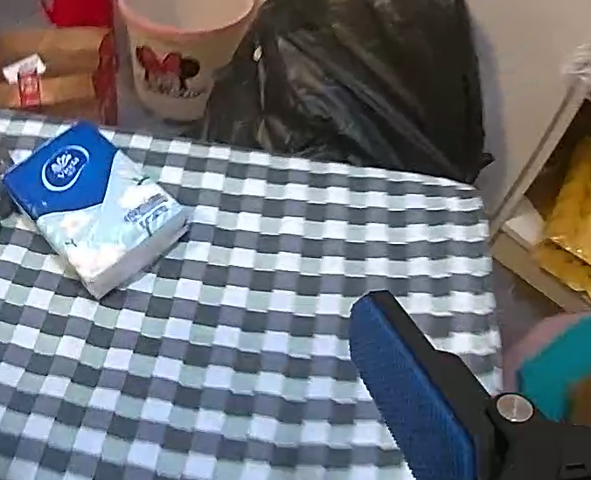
what is distance between pixel (311, 16) and pixel (185, 182)
Answer in millimetres. Number only.
=> 510
i need the depth for pixel (143, 448)
Answer in millimetres. Number only.
=> 183
Of the two, pixel (470, 407) and pixel (185, 182), which one is farther back?
=> pixel (185, 182)
How far is pixel (300, 392) from me, looking through this camera (millimetres)? Number only.
=> 209
